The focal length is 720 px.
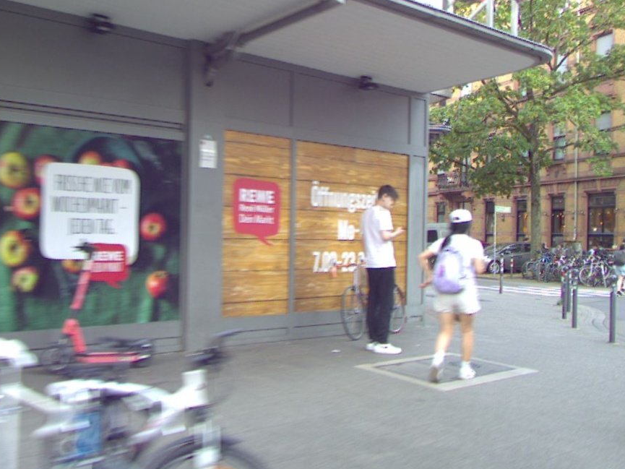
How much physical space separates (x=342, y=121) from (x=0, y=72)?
15.7 feet

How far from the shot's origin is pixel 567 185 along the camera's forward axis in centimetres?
3956

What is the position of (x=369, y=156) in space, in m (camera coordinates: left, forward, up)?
(-0.75, 10.30, 1.04)

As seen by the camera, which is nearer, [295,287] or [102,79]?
[102,79]

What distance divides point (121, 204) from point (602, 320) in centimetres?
995

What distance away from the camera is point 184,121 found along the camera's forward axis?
788 cm

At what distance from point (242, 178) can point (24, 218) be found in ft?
9.36

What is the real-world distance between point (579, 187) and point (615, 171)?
2414 millimetres

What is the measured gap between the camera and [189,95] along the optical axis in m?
7.89

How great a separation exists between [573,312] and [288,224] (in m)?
8.03

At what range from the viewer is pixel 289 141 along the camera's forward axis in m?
9.13

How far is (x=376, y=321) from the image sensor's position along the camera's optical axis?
351 inches

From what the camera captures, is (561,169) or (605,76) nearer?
(605,76)

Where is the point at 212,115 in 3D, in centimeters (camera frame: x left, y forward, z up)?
(112, 807, 130)

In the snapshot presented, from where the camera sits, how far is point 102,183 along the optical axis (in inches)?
279

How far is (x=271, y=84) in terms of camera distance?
8843 millimetres

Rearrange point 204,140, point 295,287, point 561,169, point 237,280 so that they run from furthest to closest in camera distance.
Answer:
point 561,169 > point 295,287 > point 237,280 > point 204,140

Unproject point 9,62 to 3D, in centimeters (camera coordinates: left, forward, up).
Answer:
(284, 636, 157)

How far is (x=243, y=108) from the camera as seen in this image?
336 inches

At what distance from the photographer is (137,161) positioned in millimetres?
7446

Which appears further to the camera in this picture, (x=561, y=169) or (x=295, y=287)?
(x=561, y=169)

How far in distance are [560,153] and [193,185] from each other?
35.5 meters

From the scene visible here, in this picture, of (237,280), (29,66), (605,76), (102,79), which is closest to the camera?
(29,66)
